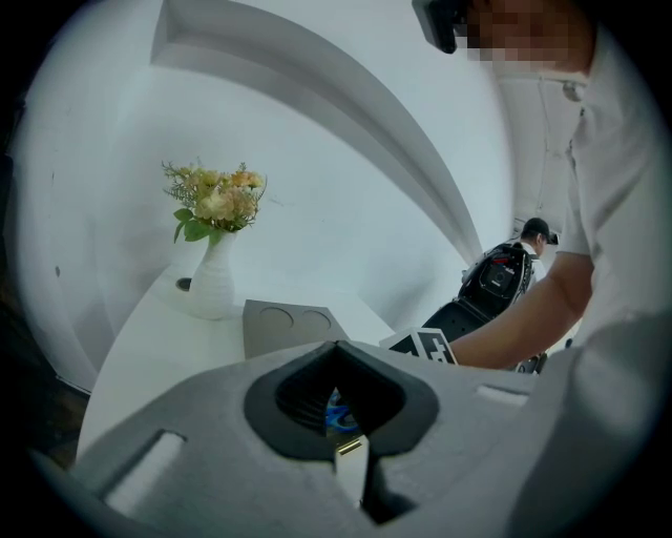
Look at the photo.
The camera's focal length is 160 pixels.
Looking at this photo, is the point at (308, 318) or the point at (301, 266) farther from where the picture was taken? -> point at (301, 266)
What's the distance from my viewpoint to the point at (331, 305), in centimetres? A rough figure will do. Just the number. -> 63
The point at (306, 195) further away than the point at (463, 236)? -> No
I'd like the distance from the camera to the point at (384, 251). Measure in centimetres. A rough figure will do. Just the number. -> 79
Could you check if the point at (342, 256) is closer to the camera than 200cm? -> Yes
